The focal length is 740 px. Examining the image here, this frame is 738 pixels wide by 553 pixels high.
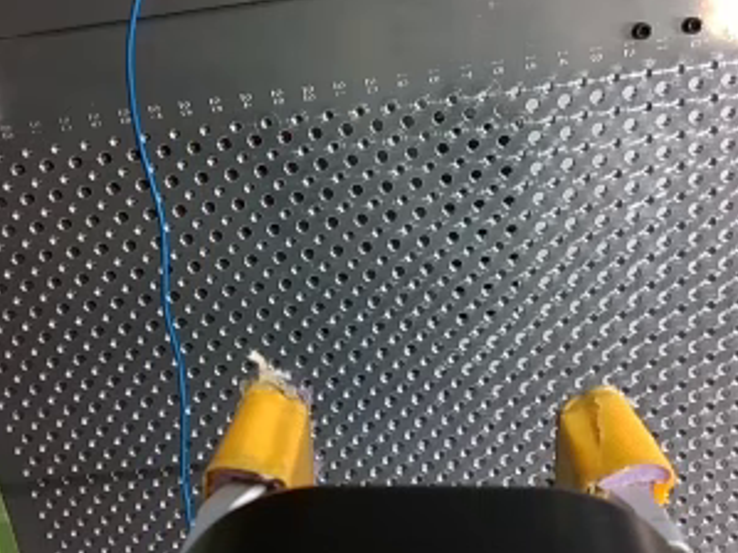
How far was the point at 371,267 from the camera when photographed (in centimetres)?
51.3

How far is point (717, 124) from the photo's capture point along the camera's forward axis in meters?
0.458

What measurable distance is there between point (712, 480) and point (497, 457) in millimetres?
164

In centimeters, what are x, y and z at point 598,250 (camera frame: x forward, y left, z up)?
(49.4, -15.5, 1.8)

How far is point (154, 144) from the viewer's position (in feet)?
1.635

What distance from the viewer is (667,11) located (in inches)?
17.27

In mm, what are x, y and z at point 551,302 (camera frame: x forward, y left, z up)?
(509, -127, -18)

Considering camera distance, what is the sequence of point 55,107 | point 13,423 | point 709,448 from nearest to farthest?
point 55,107
point 709,448
point 13,423

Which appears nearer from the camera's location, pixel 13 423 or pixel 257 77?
pixel 257 77

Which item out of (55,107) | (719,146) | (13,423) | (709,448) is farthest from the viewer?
(13,423)

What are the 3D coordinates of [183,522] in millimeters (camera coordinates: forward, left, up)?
(602, 147, -196)

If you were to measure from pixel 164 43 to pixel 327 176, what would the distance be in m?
0.127

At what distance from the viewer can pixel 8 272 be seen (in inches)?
21.29

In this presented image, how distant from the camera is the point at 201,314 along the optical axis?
1.763 feet

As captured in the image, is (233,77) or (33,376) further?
(33,376)

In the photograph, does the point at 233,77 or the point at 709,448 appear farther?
the point at 709,448

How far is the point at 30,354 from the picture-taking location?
561mm

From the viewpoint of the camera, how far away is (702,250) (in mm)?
486

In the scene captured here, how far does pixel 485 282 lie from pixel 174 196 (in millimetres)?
217

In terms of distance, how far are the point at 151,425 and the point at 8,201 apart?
0.188m

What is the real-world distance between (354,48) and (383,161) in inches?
2.84

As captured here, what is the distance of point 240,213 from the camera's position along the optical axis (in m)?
0.509

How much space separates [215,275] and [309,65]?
0.158 meters
